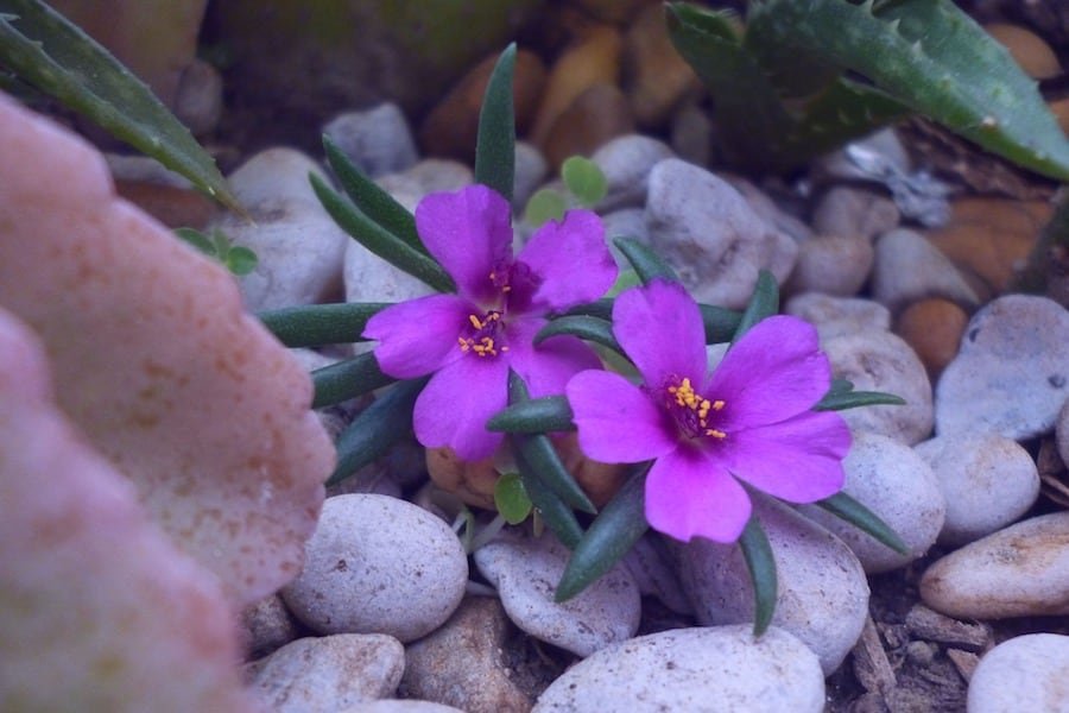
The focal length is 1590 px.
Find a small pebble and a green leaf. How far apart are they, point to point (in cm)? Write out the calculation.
Small pebble: at (379, 570), depth: about 17.0 cm
Green leaf: at (498, 130), depth: about 18.3 cm
Difference across the image: about 5.1 cm
Depth difference = 18.3 - 17.0 = 1.3 cm
Total distance = sqrt(difference across the image^2 + depth difference^2) = sqrt(5.1^2 + 1.3^2) = 5.3 cm
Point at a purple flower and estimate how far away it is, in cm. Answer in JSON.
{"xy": [710, 415], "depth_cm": 17.1}
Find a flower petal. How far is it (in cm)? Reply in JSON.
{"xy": [770, 374], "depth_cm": 17.1}
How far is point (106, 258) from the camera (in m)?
0.143
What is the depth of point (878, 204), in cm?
24.6
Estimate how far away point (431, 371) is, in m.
0.177
